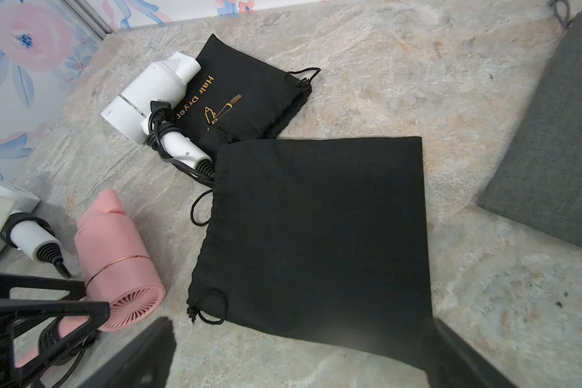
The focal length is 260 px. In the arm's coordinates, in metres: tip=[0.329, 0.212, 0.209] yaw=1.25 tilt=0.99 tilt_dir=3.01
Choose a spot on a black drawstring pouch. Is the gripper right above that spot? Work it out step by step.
Black drawstring pouch: at (243, 101)
Going straight down, the gripper lands at: (354, 334)
Offset right in the picture ≈ -0.151 m
Offset up in the picture ≈ 0.315 m
Picture right, in the arm's axes = (cos(yaw), sin(yaw)) = (cos(1.25), sin(1.25)) = (0.315, 0.949)
Picture up, in the arm's axes = (-sin(yaw), cos(yaw)) = (-0.949, 0.315)
Move = offset right · picture right + offset up · picture up = -0.151 · (0.315, 0.949) + 0.315 · (-0.949, 0.315) = (-0.347, -0.044) m
Target = tip + move = (0.329, 0.212) + (-0.347, -0.044) = (-0.018, 0.168) m
Distance to move = √((-0.347)² + (-0.044)²) = 0.350 m
Lined up (within 0.02 m)? 0.350 ≥ 0.02, so no
